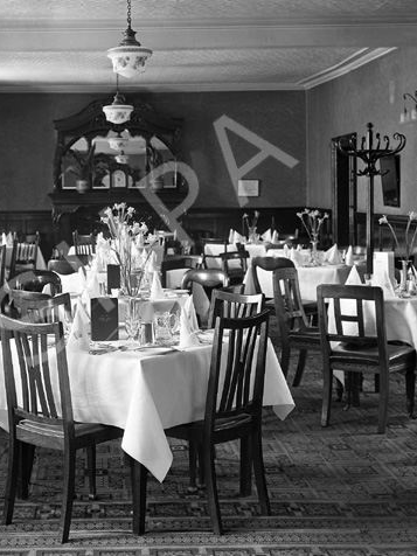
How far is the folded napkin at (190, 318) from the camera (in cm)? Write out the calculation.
Endpoints: (189, 295), (188, 347)
Actual size ≈ 26.3 cm
Apparent size = √((189 − 188)² + (347 − 295)²) = 52 px
Focal length ≈ 940 px
Distance from the camera = focal length × actual size / apparent size = 940 × 26.3 / 52 = 475.4 cm
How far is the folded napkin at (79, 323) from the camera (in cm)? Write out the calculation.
Endpoints: (79, 302), (79, 351)
Actual size ≈ 24.2 cm
Apparent size = 351 − 302 = 49 px
Distance from the camera = focal length × actual size / apparent size = 940 × 24.2 / 49 = 464.2 cm
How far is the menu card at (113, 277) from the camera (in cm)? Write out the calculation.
Endpoints: (110, 263), (111, 294)
Actual size ≈ 20.9 cm
Apparent size = √((111 − 110)² + (294 − 263)²) = 31 px
Distance from the camera = focal length × actual size / apparent size = 940 × 20.9 / 31 = 633.7 cm
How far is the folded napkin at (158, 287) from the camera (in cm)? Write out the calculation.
Endpoints: (156, 271), (156, 300)
Actual size ≈ 21.4 cm
Apparent size = 300 − 271 = 29 px
Distance from the camera = focal length × actual size / apparent size = 940 × 21.4 / 29 = 693.7 cm
